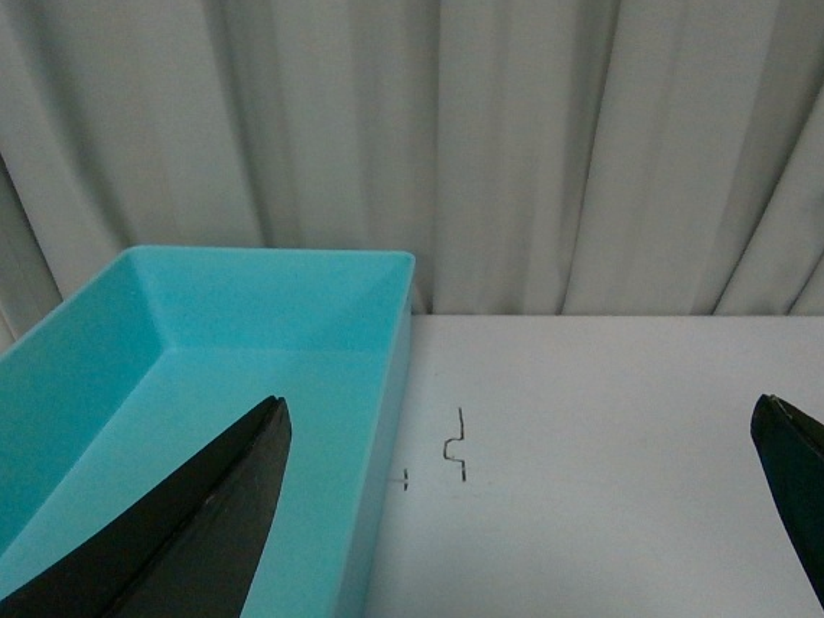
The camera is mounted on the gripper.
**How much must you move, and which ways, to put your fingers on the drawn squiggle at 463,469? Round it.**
The fingertips need to go 1cm left, 25cm down and 21cm forward.

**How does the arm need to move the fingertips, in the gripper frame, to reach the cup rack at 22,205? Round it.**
This image doesn't seem to have a cup rack in it.

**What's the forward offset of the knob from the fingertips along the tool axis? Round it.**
There isn't a knob in this view.

